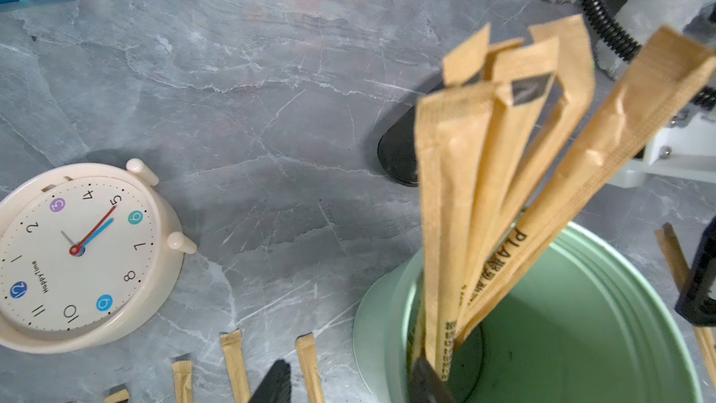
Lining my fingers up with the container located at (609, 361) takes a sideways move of 10.1 centimeters right.
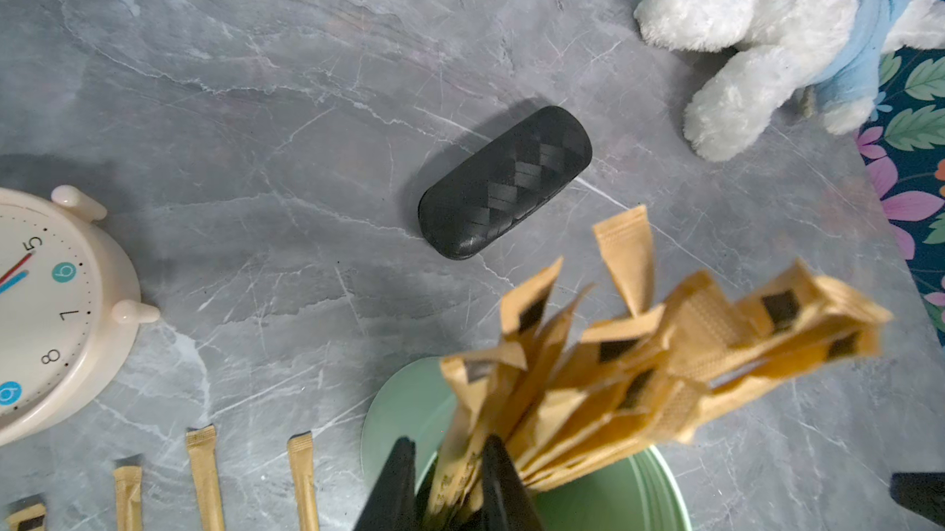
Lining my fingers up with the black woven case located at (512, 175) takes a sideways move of 4.3 centimeters right.
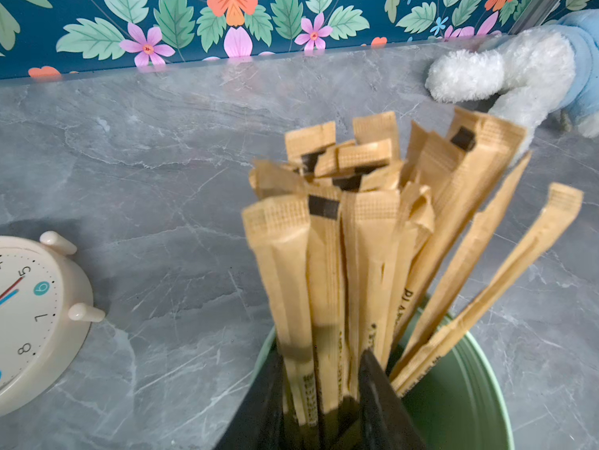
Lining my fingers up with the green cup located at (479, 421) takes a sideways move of 6.3 centimeters right.
